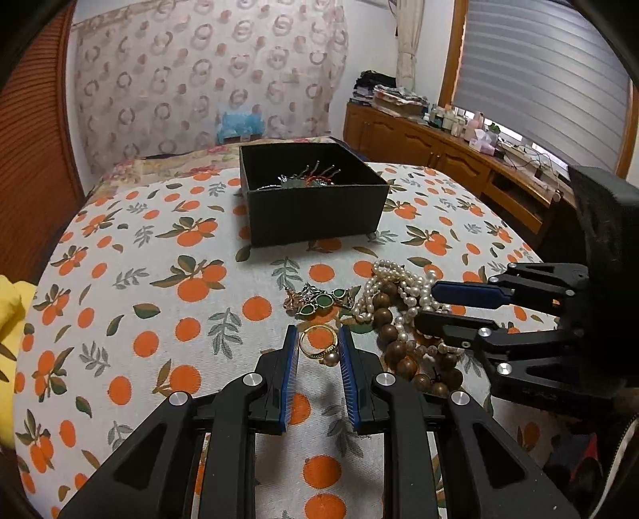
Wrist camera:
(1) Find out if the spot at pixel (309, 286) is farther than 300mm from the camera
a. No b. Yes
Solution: a.
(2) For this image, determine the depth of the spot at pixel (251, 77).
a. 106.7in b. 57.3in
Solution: b.
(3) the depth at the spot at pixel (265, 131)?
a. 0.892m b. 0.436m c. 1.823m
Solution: c.
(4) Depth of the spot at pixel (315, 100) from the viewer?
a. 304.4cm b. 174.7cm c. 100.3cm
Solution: b.
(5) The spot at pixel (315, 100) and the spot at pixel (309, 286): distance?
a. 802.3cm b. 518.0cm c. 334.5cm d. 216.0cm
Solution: d.
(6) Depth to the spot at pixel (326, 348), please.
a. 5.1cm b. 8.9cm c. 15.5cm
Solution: c.
